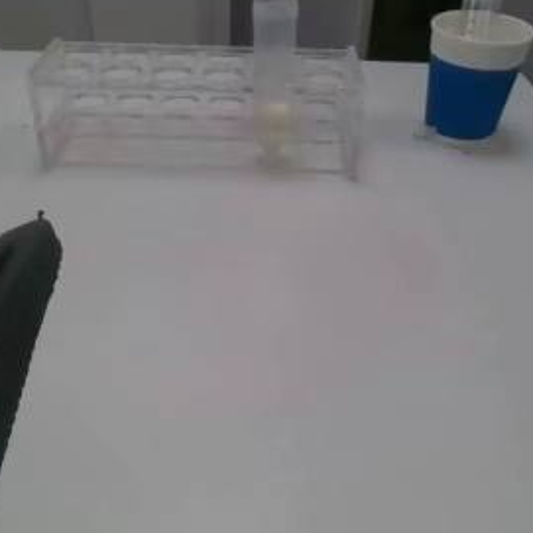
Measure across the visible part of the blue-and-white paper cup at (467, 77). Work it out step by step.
True size ≈ 6.4 cm
Endpoints: (430, 75), (514, 80)
Size in pixels = √((514 − 430)² + (80 − 75)²) = 84 px
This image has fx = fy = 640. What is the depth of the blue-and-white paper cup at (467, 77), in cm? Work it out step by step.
Depth = focal length × true size ÷ size in pixels = 640 × 6.4 ÷ 84 = 48.8 cm
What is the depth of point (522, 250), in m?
0.416
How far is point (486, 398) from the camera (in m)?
0.323
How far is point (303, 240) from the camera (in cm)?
42.2
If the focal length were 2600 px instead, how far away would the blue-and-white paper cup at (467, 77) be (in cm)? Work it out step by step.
Depth = focal length × true size ÷ size in pixels = 2600 × 6.4 ÷ 84 = 198.1 cm
